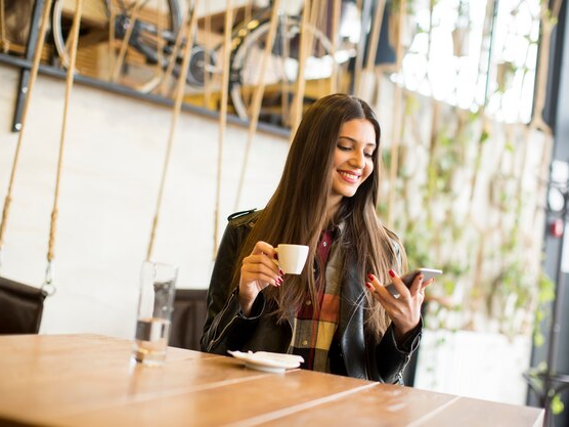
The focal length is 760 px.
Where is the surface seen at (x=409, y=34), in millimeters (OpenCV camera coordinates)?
(697, -996, 4238)

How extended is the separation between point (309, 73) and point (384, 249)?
2.21 meters

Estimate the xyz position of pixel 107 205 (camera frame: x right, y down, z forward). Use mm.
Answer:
(-652, -30, 2834)

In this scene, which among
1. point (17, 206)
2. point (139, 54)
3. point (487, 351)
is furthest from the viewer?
point (487, 351)

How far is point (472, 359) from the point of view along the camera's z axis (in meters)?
4.64

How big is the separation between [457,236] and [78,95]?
250 cm

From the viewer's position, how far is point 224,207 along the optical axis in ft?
10.7

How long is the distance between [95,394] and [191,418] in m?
0.15

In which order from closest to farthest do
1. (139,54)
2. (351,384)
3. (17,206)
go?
(351,384), (17,206), (139,54)

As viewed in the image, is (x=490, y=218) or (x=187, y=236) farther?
(x=490, y=218)

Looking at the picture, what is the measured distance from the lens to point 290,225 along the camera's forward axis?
1985 mm

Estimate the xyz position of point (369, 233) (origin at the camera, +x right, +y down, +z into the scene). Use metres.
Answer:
(0.23, 0.05, 2.04)

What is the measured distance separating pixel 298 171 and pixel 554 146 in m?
3.66

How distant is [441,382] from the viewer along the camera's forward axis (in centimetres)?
451

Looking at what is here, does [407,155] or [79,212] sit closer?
[79,212]

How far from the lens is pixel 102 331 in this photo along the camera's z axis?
9.29 feet

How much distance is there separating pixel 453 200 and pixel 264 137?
159cm

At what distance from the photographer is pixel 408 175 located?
4.29 m

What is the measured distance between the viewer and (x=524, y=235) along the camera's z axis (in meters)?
4.91

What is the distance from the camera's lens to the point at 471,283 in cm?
464

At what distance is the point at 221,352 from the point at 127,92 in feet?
4.38

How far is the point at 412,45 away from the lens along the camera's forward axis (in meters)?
4.34
